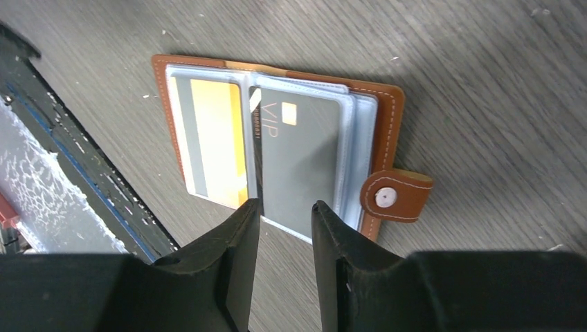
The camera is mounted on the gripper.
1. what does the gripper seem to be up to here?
it looks like it's working with the cards in an open card holder, maybe taking one out or putting one in.
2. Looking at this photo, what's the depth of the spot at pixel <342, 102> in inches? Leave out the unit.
5.1
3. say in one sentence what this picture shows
a black gripper is held over an open brown card holder with a yellow striped card and a grey vip card in clear sleeves.
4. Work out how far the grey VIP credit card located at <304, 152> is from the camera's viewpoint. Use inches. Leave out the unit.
6.1
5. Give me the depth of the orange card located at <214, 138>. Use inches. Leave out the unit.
7.5
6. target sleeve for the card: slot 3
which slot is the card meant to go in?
slot 3
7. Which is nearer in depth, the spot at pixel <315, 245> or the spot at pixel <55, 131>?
spot at pixel <315, 245>
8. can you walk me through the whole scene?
an open brown card holder with a snap strap lies on a grey wood-grain surface, with cards in its clear sleeves. one card is yellow with pale and grey stripes, and the other is grey with vip on it. two black gripper fingers reach in from the bottom, and there's a dark strip with a blue line along the left side.
